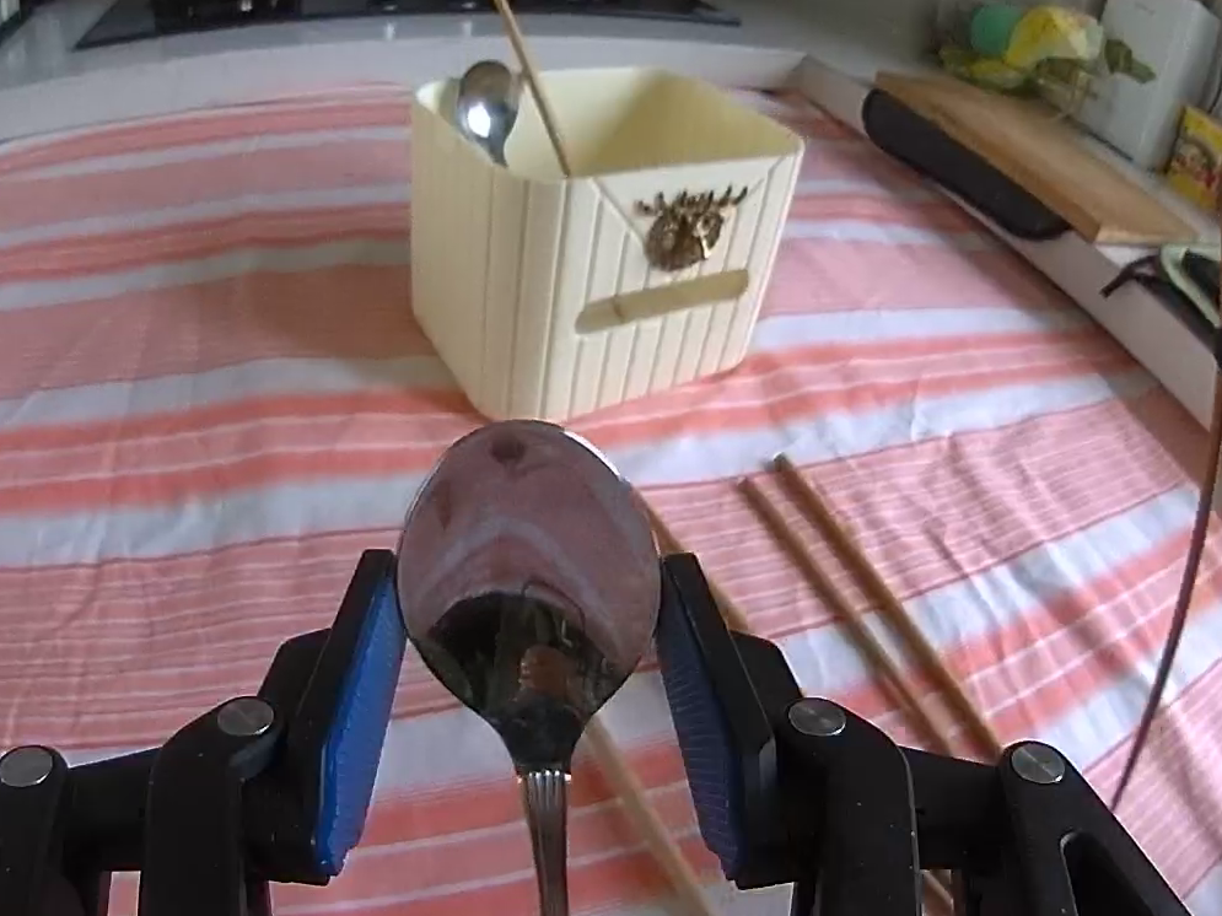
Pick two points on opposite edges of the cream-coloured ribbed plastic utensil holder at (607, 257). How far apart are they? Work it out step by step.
Actual size ≈ 18.4 cm
Edges: (413, 170), (757, 318)
Size in pixels = √((757 - 413)² + (318 - 170)²) = 374 px
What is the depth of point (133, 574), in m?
0.265
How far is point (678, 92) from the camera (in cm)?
39.6
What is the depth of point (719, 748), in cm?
7.6
